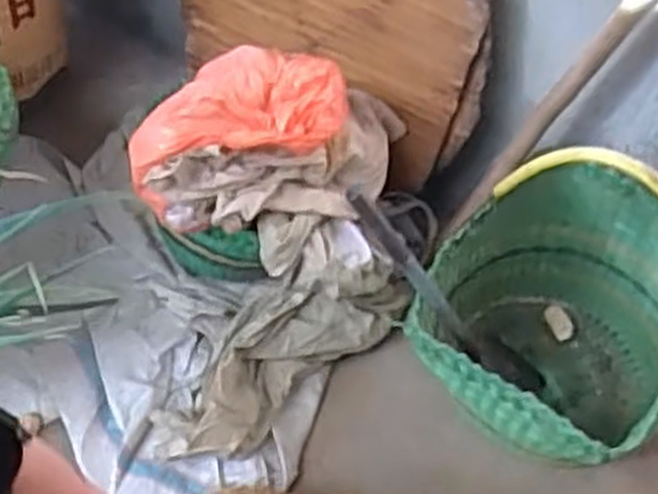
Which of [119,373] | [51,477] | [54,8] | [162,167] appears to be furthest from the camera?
[54,8]

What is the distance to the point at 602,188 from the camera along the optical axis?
141.2 cm

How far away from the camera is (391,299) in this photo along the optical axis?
1443 mm

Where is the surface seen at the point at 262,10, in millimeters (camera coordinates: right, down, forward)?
(-107, -376, 1447)

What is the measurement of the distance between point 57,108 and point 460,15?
0.93m

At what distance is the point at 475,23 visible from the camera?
1274mm

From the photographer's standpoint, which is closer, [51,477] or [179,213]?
[51,477]

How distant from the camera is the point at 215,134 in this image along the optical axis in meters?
1.15

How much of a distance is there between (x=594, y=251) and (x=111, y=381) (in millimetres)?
771

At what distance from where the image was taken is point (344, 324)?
140.6 centimetres

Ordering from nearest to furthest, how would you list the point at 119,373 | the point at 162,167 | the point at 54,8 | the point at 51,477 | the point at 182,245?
the point at 51,477 → the point at 162,167 → the point at 119,373 → the point at 182,245 → the point at 54,8

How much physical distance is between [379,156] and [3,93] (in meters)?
0.58

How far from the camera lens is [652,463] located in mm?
1393

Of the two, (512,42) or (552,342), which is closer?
(512,42)

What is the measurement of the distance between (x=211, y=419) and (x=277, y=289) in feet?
0.80

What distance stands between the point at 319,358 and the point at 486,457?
0.29 metres

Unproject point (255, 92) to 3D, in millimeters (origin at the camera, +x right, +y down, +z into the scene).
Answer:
(-98, -204, 1197)

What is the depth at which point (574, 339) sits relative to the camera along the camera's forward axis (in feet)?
4.97

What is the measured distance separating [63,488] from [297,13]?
3.643 ft

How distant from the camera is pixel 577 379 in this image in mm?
1473

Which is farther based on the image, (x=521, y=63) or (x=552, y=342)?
(x=552, y=342)

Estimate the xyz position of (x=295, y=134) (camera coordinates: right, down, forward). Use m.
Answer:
(-0.044, -0.144, 1.172)

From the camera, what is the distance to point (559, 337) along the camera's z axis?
4.954 feet
